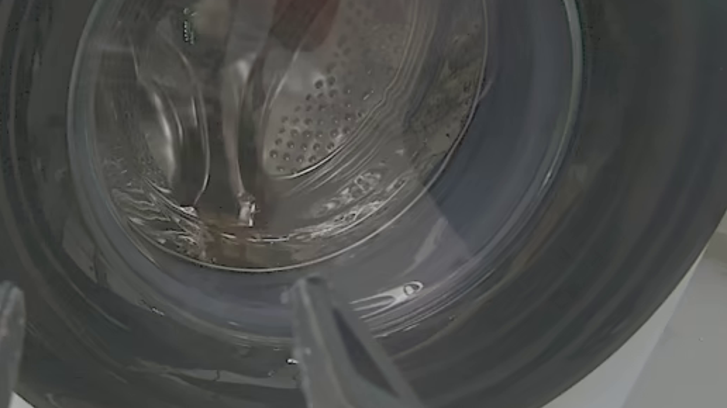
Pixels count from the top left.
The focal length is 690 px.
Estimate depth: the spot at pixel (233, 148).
483 millimeters.
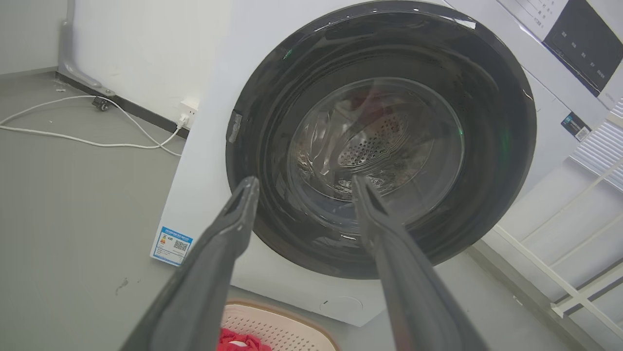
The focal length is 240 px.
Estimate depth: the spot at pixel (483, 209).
438 millimeters.
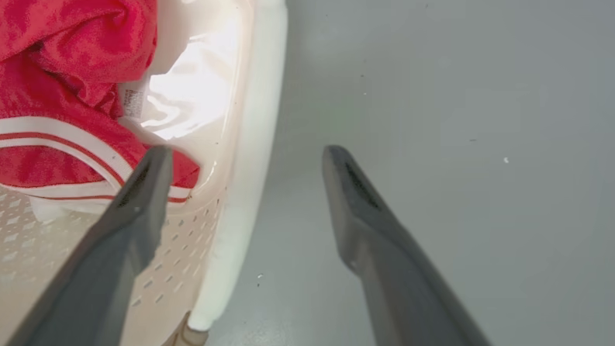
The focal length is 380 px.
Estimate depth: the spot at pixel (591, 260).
306 millimeters.
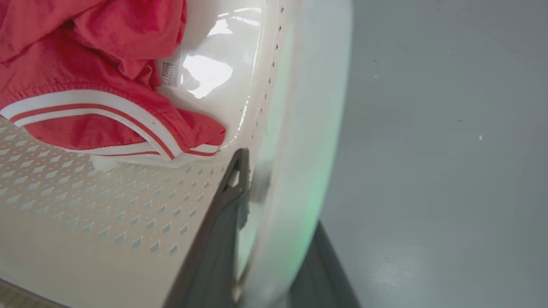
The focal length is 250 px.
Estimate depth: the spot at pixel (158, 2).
162 millimeters.
